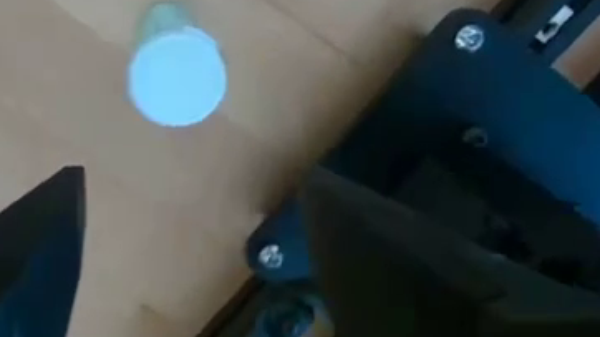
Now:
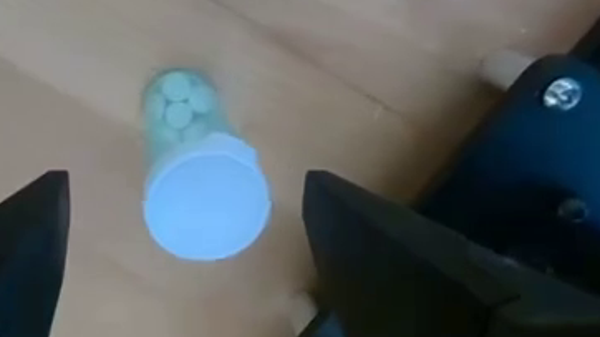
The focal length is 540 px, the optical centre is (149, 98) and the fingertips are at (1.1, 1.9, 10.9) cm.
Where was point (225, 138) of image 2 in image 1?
[197, 32]
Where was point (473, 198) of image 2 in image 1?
[396, 121]
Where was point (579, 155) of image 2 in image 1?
[480, 90]
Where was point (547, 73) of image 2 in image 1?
[458, 21]
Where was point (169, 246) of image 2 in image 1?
[149, 110]
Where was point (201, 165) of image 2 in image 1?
[177, 46]
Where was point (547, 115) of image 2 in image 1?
[457, 56]
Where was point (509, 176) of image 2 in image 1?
[425, 105]
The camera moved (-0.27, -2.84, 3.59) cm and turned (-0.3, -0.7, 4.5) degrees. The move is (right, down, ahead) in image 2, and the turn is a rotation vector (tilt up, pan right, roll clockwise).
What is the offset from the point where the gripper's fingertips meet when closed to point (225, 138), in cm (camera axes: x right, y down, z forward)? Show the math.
Same point in image 1: (197, 32)
Lens distortion: small
Corrected for the turn = (197, 32) rotated by (0.3, 0.7, -4.5) degrees = (198, 25)
Shift in y = 25 - 138 = -113 px
Pixels from centre = 25 - 98 = -73 px
Depth = (focal length * move down - pixels from centre * move ahead) / shift = (540 * (-2.84) - (-73) * 3.59) / (-113) = (-1533.6 - (-262.07)) / (-113) = -1271.53 / (-113) = 11.3 cm
Right of the camera = (x - centre x) * depth / focal length = (225 - 149) * 11.3 / 540 = 1.6 cm
Down from the camera = (y - centre y) * depth / focal length = (138 - 98) * 11.3 / 540 = 0.8 cm
From the fingertips = (right, down, depth) - fingertips = (1.6, 0.8, 11.3) - (1.1, 1.9, 10.9) = (0.5, -1.1, 0.4) cm
Between the fingers? maybe
